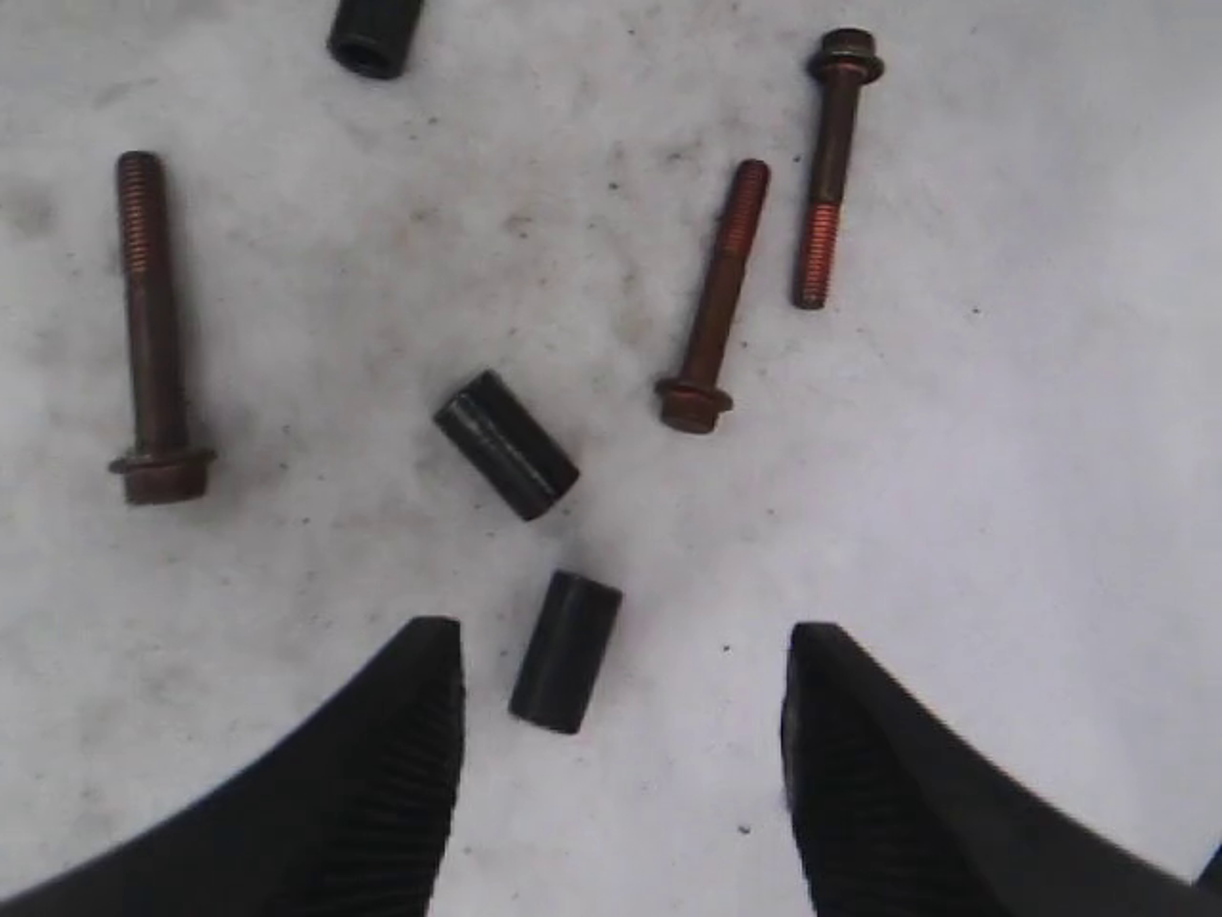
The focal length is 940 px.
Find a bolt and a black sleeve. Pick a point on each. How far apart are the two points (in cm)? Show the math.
Bolt: pixel (711, 295), depth: about 23.9 cm
Black sleeve: pixel (568, 652), depth: about 21.4 cm
Difference in the image plane: about 9.1 cm
Depth difference = 23.9 - 21.4 = 2.5 cm
Total distance = sqrt(difference in the image plane^2 + depth difference^2) = sqrt(9.1^2 + 2.5^2) = 9.4 cm
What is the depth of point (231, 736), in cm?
20.5
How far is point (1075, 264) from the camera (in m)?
0.286
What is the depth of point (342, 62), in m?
0.218
